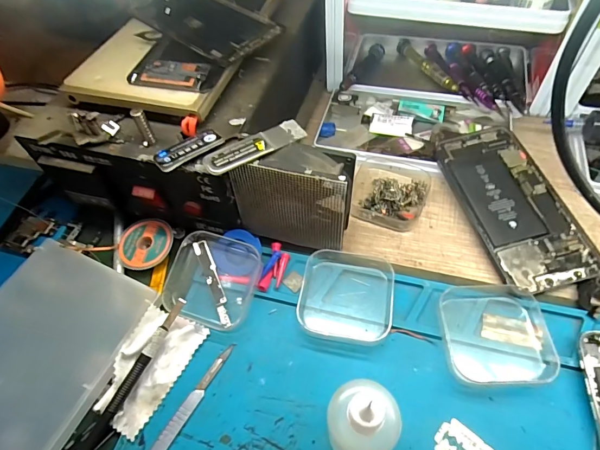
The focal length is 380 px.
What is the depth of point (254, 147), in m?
0.24
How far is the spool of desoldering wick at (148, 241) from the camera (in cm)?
30.4
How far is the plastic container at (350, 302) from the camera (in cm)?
26.9
